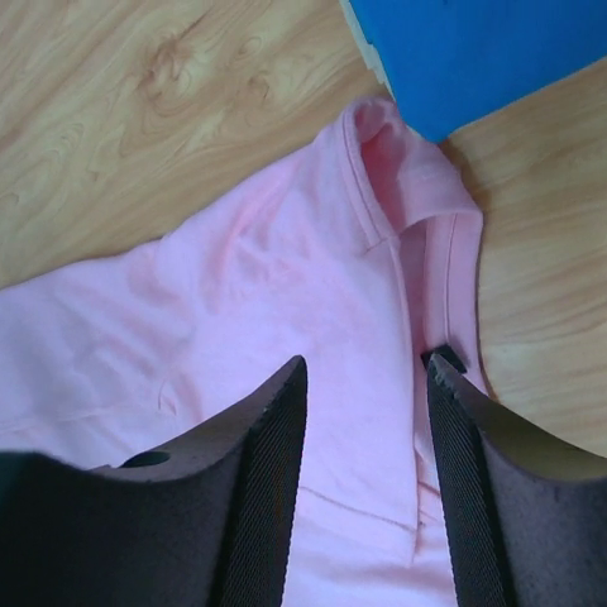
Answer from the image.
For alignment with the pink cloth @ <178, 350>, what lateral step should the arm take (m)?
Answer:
Left 0.118 m.
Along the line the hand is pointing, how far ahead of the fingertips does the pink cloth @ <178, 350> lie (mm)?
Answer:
About 91 mm.
